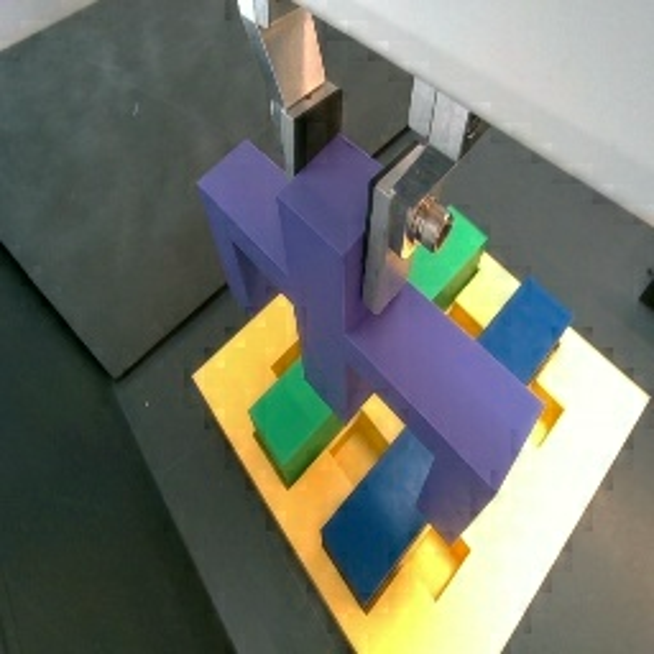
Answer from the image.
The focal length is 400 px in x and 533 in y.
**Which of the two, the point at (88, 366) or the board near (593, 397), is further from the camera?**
point at (88, 366)

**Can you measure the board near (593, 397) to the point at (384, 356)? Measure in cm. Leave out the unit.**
21.0

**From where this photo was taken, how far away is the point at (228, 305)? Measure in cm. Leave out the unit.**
39.2

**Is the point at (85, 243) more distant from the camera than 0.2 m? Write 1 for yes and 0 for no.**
1

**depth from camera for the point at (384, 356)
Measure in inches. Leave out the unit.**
5.9

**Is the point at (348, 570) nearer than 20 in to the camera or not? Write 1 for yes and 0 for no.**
1

